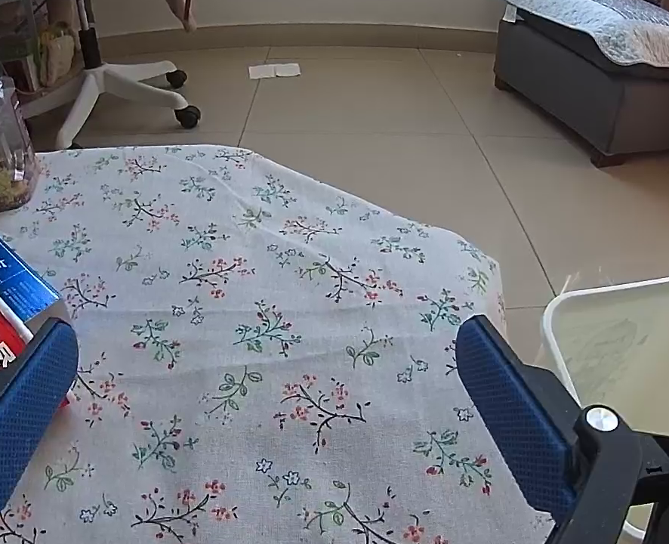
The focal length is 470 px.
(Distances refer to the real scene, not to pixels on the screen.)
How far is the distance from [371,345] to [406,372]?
0.032 m

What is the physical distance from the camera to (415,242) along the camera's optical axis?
0.409 meters

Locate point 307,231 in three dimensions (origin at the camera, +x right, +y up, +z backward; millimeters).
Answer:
(-25, 38, -433)

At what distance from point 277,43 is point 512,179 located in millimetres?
1134

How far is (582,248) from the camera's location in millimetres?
810

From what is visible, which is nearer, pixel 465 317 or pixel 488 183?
pixel 465 317

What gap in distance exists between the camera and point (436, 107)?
1.251 meters

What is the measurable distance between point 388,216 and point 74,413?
32.8cm

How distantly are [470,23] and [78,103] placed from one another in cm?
147.7

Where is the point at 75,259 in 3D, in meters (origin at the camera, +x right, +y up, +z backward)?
(-0.230, 0.005, -0.373)

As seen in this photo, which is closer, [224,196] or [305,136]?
[224,196]

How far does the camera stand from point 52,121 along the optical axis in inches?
44.02

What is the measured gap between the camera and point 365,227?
1.439 feet

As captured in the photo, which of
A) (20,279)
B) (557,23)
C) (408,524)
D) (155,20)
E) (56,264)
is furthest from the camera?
(155,20)

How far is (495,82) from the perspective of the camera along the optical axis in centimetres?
138.1

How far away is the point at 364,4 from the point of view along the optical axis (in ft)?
5.165

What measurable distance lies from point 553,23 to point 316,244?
1.048 metres

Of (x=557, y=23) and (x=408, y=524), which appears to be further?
(x=557, y=23)

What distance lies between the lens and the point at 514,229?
33.64 inches

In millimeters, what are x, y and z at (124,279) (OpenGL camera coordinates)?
(-173, -11, -360)

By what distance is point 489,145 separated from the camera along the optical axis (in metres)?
1.089

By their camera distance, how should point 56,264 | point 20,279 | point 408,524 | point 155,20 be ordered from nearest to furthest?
point 408,524
point 20,279
point 56,264
point 155,20

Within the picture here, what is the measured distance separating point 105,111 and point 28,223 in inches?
37.48
